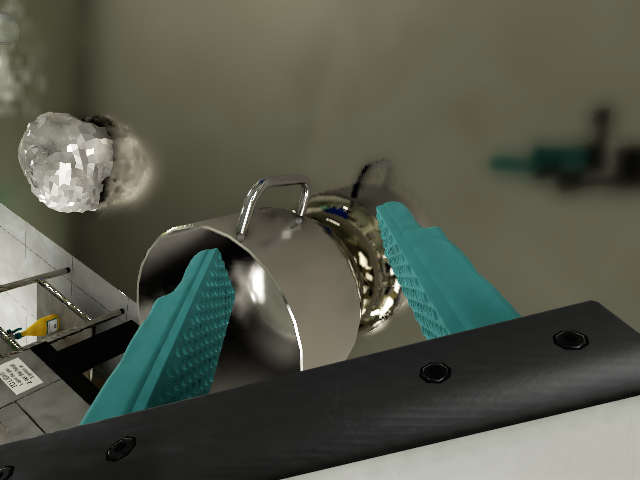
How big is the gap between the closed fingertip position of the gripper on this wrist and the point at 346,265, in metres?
0.24

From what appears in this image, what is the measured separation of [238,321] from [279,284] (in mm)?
225

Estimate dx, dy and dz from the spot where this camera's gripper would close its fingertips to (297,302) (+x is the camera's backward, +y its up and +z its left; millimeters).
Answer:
(-165, -45, 11)

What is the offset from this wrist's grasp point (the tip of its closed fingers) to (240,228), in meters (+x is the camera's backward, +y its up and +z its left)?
(-0.178, 0.015, 0.059)

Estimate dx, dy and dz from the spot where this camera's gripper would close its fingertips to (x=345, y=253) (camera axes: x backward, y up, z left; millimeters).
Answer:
(-261, -9, -33)

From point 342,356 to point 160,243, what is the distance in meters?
0.20

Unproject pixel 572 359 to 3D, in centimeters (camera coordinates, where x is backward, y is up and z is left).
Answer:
(-6.2, -1.7, -3.6)

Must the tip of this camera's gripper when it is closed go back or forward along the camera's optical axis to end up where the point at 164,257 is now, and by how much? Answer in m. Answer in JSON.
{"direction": "forward", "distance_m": 0.260}

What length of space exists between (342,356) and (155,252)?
0.21 m

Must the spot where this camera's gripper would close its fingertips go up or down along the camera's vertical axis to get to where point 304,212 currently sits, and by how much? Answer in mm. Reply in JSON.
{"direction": "up", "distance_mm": 33}

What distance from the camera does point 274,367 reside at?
0.52 meters

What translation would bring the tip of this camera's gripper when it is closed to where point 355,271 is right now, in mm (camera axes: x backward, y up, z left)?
(-265, -27, -43)

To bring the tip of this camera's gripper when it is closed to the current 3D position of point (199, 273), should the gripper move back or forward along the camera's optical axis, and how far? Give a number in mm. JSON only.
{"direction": "back", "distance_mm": 25}

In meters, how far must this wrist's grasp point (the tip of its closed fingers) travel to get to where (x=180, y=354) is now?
0.08

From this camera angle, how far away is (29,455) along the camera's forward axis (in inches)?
2.87

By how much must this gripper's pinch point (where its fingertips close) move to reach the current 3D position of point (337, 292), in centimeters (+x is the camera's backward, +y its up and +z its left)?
(-21.3, -4.3, -2.3)

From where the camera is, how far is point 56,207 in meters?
0.66

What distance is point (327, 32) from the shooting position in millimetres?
450

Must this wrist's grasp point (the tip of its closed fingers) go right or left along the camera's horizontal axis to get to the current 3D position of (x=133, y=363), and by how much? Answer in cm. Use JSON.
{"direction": "left", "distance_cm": 4.1}

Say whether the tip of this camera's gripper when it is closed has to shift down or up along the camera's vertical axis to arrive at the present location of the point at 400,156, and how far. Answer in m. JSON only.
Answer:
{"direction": "up", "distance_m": 0.089}
